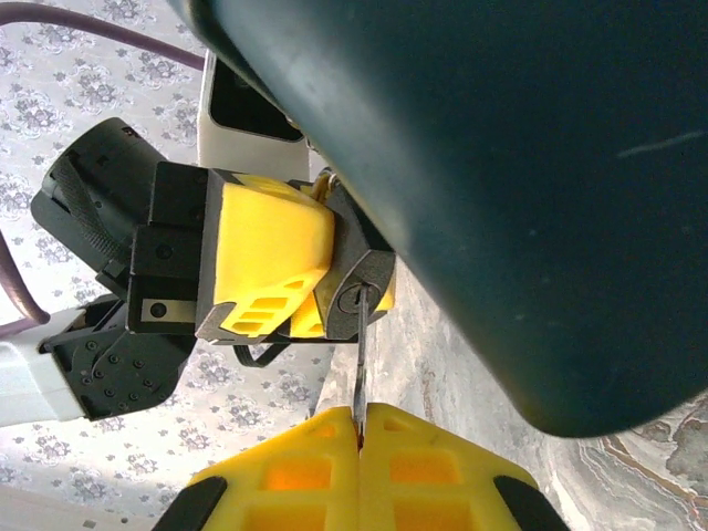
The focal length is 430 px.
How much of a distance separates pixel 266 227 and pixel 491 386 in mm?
182

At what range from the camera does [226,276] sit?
104 millimetres

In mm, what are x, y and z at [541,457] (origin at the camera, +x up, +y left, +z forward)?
(-83, -80, 186)

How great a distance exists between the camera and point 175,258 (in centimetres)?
14.9

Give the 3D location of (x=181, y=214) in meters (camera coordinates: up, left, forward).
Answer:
(0.018, 0.061, 0.150)

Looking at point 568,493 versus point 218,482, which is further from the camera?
point 568,493

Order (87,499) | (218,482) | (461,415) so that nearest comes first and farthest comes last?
1. (218,482)
2. (461,415)
3. (87,499)

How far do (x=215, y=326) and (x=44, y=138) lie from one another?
618 millimetres

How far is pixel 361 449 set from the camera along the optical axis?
2.86 inches

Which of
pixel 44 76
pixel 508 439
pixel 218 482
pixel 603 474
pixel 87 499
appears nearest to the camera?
pixel 218 482

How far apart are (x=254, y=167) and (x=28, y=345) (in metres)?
0.18

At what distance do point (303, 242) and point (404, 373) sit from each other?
10.97 inches

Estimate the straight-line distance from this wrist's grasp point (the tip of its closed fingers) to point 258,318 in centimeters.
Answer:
4.4

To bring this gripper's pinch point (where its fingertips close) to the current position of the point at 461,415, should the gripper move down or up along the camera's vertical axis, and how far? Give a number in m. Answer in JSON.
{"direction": "down", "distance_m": 0.054}

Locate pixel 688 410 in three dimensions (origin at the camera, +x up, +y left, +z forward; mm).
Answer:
(-45, -103, 133)

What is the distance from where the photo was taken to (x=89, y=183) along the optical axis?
204mm

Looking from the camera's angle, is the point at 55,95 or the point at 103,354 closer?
the point at 103,354

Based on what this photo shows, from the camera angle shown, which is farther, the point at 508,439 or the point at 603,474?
the point at 508,439

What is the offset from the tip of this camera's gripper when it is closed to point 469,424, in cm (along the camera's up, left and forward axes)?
(-5.5, -6.4, 15.2)

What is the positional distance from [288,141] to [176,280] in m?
0.07

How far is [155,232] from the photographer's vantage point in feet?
0.48

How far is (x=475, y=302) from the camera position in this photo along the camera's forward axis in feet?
0.16

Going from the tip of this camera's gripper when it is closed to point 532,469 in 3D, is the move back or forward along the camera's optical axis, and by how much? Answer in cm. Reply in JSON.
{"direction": "forward", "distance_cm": 9.5}

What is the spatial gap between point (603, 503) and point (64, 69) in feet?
2.36

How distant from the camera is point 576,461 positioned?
16.8cm

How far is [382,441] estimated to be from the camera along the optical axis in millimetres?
74

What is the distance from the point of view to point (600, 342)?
1.73 inches
